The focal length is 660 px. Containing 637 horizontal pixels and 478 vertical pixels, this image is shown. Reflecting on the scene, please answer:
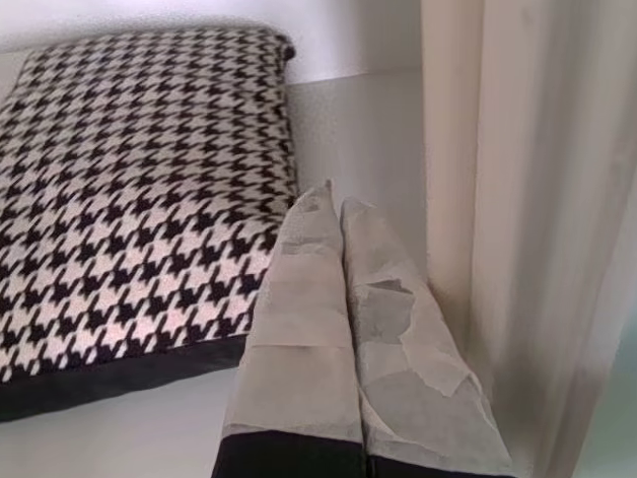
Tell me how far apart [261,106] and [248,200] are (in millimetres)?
130

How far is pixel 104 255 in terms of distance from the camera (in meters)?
0.386

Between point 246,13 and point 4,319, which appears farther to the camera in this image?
point 246,13

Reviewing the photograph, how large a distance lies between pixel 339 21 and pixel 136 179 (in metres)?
0.337

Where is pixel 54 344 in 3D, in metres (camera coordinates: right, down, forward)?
(-0.158, 0.063, 0.376)

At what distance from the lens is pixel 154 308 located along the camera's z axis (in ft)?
1.256

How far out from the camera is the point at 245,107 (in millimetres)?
504

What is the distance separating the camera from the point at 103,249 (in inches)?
15.21

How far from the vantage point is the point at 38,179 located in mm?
421

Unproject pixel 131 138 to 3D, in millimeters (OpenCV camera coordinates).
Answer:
(-129, -68, 439)

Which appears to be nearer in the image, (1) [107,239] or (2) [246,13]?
(1) [107,239]

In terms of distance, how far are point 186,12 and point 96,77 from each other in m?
0.174

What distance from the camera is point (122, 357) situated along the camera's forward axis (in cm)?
37.8

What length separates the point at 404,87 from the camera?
2.191 ft

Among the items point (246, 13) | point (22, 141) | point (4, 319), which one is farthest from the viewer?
point (246, 13)

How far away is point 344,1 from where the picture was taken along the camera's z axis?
0.645 m

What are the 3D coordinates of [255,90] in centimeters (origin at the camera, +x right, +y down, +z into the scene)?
(-5.3, -12.0, 53.2)

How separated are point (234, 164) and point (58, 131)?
0.133 metres

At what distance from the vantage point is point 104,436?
453 mm

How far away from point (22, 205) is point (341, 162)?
11.27 inches

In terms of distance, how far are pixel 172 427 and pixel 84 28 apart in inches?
16.59

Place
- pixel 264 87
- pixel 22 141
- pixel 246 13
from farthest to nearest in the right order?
pixel 246 13
pixel 264 87
pixel 22 141
